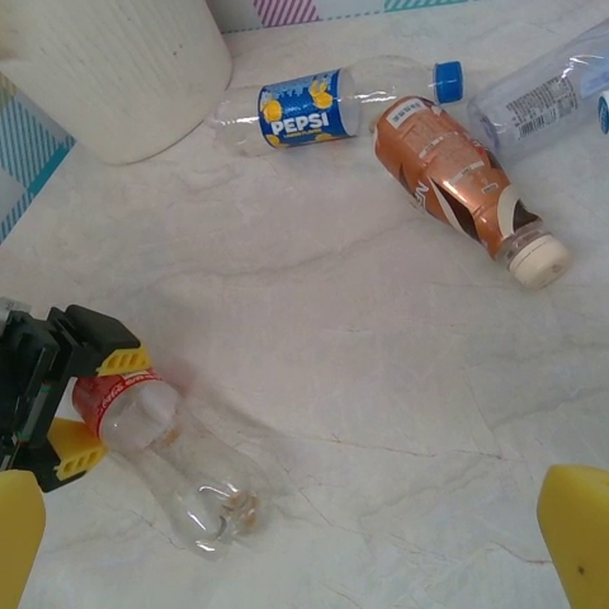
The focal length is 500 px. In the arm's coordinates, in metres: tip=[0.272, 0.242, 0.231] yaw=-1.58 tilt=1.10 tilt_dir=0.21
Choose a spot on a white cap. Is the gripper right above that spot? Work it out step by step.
White cap: at (544, 259)
Where the gripper would land: (449, 588)
Error right in the picture ≈ 0.091 m
Error up in the picture ≈ 0.166 m
Picture right, in the arm's axes = (cos(yaw), sin(yaw)) = (cos(-1.58), sin(-1.58)) = (-0.009, -1.000)
Picture up, in the arm's axes = (-sin(yaw), cos(yaw)) = (1.000, -0.009)
Move = error right × picture right + error up × picture up = 0.091 × (-0.009, -1.000) + 0.166 × (1.000, -0.009) = (0.165, -0.092) m
Target = tip + move = (0.272, 0.242) + (0.165, -0.092) = (0.437, 0.150) m
Distance to move = √(0.165² + (-0.092)²) = 0.189 m
Lined up (within 0.02 m)? 0.189 ≥ 0.02, so no
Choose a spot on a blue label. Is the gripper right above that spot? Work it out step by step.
Blue label: at (300, 111)
Where the gripper would land: (449, 588)
Error right in the picture ≈ -0.051 m
Error up in the picture ≈ 0.360 m
Picture right, in the arm's axes = (cos(yaw), sin(yaw)) = (cos(-1.58), sin(-1.58)) = (-0.009, -1.000)
Picture up, in the arm's axes = (-sin(yaw), cos(yaw)) = (1.000, -0.009)
Move = error right × picture right + error up × picture up = -0.051 × (-0.009, -1.000) + 0.360 × (1.000, -0.009) = (0.360, 0.048) m
Target = tip + move = (0.272, 0.242) + (0.360, 0.048) = (0.632, 0.290) m
Distance to move = √(0.360² + 0.048²) = 0.363 m
Lined up (within 0.02 m)? 0.363 ≥ 0.02, so no
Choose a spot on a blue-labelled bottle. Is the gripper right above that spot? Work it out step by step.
Blue-labelled bottle: at (333, 104)
Where the gripper would land: (449, 588)
Error right in the picture ≈ -0.021 m
Error up in the picture ≈ 0.352 m
Picture right, in the arm's axes = (cos(yaw), sin(yaw)) = (cos(-1.58), sin(-1.58)) = (-0.009, -1.000)
Picture up, in the arm's axes = (-sin(yaw), cos(yaw)) = (1.000, -0.009)
Move = error right × picture right + error up × picture up = -0.021 × (-0.009, -1.000) + 0.352 × (1.000, -0.009) = (0.352, 0.018) m
Target = tip + move = (0.272, 0.242) + (0.352, 0.018) = (0.624, 0.260) m
Distance to move = √(0.352² + 0.018²) = 0.352 m
Lined up (within 0.02 m)? 0.352 ≥ 0.02, so no
